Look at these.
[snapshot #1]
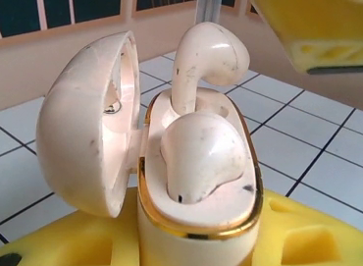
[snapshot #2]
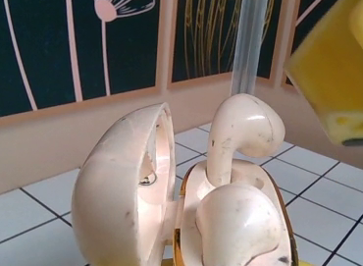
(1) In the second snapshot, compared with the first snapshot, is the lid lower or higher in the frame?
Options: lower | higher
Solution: lower
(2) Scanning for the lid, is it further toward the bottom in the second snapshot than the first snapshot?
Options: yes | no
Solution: yes
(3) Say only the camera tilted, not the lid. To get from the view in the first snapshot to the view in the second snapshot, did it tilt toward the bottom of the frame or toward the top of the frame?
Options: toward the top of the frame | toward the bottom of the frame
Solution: toward the top of the frame
